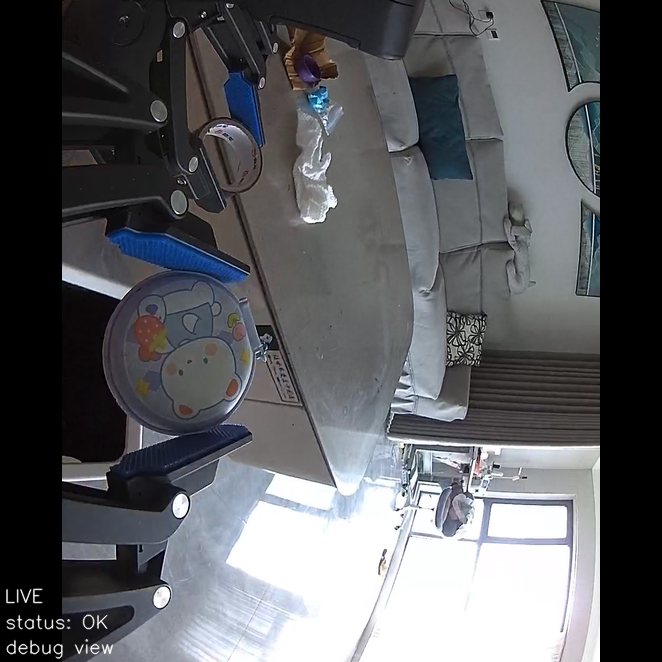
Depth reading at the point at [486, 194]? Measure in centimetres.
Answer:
approx. 180cm
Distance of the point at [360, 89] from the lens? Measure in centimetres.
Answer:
approx. 60cm
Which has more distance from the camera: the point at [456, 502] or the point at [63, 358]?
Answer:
the point at [456, 502]
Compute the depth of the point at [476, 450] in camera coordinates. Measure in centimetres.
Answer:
approx. 269cm
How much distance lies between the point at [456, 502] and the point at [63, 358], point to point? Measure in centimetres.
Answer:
approx. 342cm
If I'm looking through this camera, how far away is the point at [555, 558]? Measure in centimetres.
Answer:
approx. 236cm
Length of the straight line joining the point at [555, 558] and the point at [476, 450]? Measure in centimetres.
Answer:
approx. 194cm
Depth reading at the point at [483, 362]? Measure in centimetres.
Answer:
approx. 257cm
